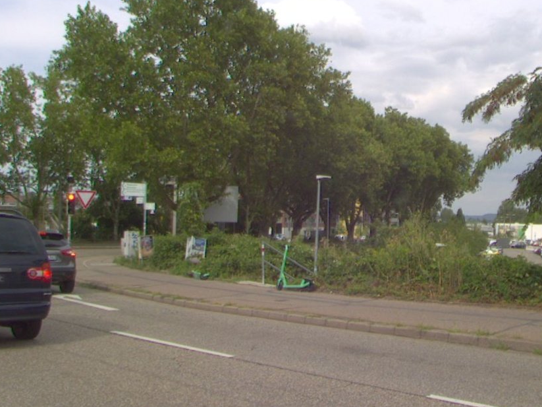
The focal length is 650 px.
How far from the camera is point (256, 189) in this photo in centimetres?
5752

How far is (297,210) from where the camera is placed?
67879 mm

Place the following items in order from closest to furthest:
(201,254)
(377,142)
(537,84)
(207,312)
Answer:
(537,84) < (207,312) < (201,254) < (377,142)

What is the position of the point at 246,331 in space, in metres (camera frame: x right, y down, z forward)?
(-0.38, 1.98, 10.50)

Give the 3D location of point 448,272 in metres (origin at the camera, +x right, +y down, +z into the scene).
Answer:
(4.02, 1.51, 14.22)

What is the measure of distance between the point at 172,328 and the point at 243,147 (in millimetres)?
41175

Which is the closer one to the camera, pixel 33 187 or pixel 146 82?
pixel 146 82

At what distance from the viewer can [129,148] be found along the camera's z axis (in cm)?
4242

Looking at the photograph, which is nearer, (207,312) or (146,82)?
(207,312)

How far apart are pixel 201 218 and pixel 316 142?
98.6ft

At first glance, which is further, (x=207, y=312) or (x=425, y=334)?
(x=207, y=312)

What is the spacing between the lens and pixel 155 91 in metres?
44.8

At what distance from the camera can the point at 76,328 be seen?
10574mm

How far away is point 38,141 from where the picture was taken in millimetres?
63919

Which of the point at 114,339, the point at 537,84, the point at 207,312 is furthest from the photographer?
the point at 207,312

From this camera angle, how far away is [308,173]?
5616cm

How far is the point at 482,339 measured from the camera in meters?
9.13

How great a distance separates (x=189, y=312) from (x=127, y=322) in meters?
2.27

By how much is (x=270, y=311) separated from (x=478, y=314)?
3.95 meters

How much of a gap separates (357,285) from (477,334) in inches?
250

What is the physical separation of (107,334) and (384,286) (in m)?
7.31

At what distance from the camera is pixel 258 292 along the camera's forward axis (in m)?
16.3

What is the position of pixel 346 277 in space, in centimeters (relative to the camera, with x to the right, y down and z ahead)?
(194, 181, 1634)
